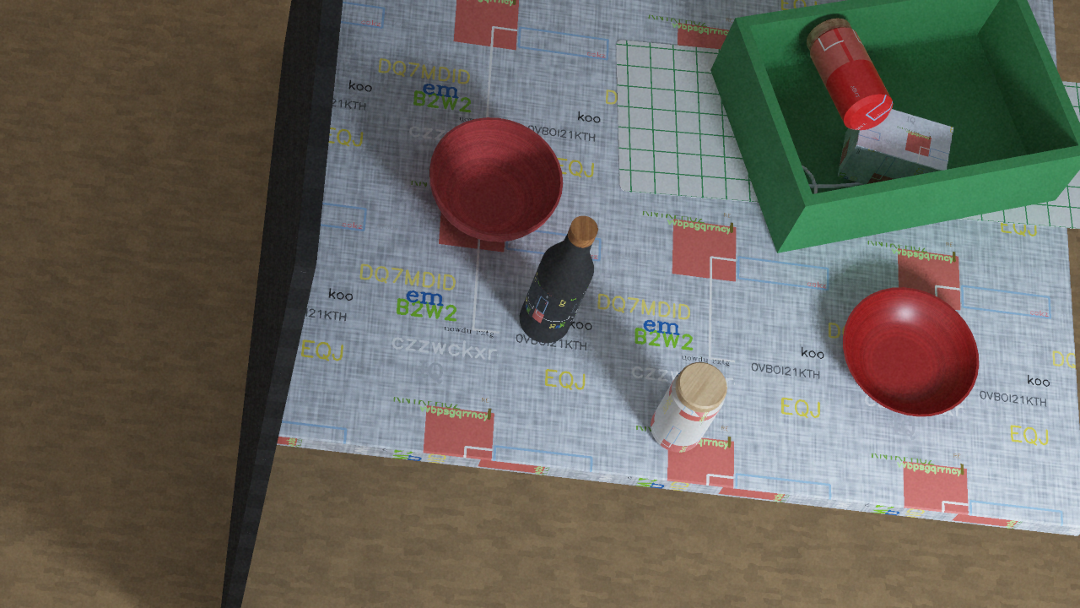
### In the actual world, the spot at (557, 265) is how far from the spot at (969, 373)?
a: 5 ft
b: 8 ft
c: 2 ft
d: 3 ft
c

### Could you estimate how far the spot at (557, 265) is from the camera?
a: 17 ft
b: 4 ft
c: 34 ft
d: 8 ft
d

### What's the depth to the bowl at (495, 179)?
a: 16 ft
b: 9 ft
b

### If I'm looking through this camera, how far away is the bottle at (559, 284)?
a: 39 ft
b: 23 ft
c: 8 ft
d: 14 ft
c

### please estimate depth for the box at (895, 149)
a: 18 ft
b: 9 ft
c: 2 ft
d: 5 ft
b

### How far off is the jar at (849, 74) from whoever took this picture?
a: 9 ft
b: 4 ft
a

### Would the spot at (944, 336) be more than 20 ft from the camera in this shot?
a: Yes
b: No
b

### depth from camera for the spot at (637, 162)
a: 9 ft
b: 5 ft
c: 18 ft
a

